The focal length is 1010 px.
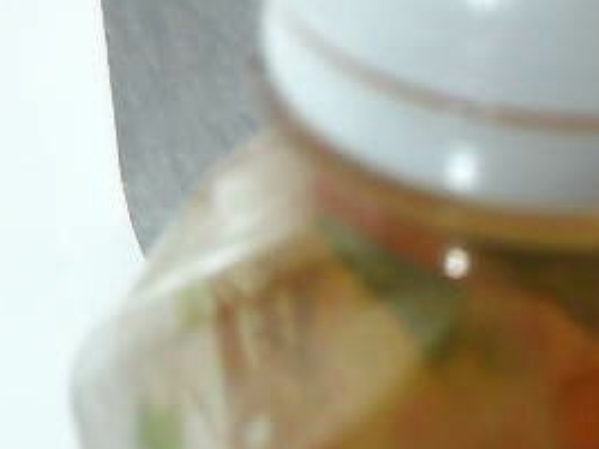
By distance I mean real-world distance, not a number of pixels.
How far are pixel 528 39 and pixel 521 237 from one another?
58mm

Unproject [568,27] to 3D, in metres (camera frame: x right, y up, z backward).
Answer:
(0.074, 0.054, -0.276)

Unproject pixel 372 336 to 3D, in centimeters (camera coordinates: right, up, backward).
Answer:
(1.8, -2.8, -25.4)

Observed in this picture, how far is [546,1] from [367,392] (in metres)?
0.119

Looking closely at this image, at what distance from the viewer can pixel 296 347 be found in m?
0.268

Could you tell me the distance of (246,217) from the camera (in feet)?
1.046

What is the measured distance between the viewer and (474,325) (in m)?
0.246

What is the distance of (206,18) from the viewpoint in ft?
1.767

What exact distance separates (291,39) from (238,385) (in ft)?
0.415

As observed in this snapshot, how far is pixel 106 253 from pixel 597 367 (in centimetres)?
60.5

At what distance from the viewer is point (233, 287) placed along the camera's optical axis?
0.973 ft

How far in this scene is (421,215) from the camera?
0.284m

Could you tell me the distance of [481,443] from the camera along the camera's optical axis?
0.725 feet

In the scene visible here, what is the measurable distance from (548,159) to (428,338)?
7.6cm

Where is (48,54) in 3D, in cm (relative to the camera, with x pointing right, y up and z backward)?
(-15.4, 10.5, -68.0)

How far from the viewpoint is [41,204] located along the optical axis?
74.5 centimetres

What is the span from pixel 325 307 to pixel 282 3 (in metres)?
0.121

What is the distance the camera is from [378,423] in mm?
233
